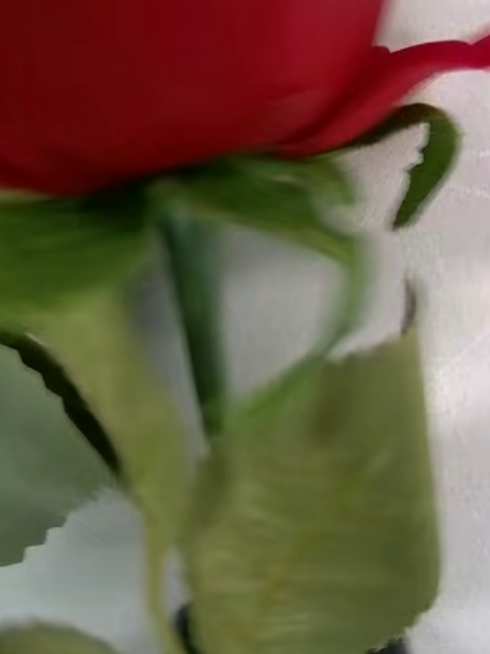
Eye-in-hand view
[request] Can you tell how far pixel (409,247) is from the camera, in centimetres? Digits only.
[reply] 9.7
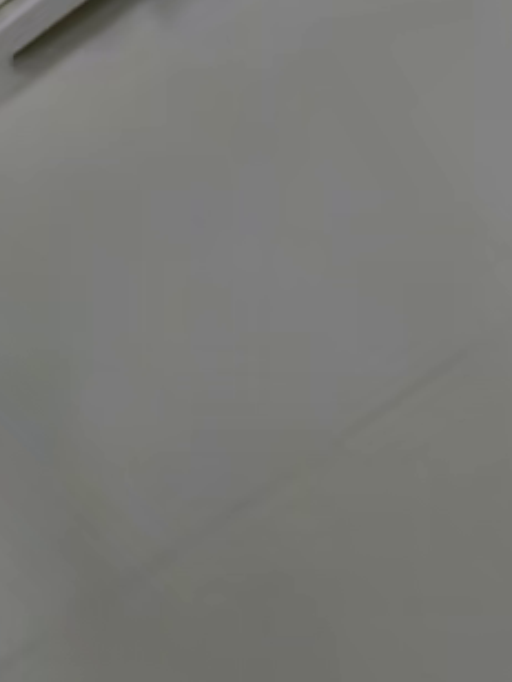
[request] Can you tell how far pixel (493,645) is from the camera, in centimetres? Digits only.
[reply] 30.8
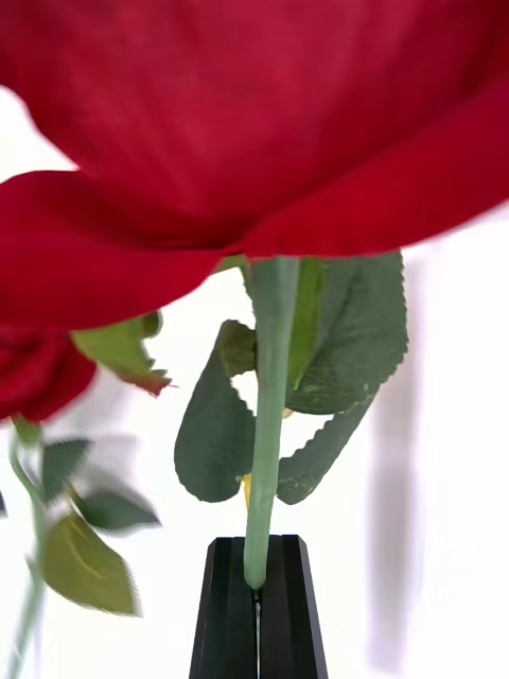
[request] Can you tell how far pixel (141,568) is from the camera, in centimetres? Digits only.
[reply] 27.6
